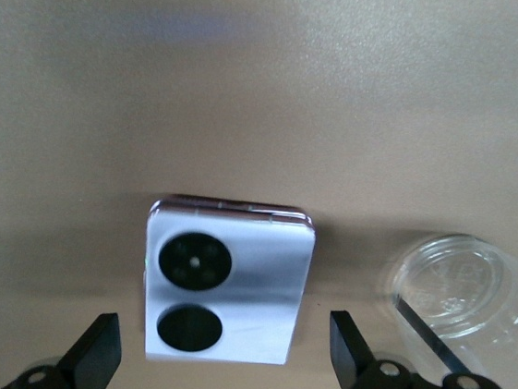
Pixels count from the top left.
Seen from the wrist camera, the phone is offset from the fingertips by 0.002 metres right.
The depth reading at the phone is 0.158 metres.
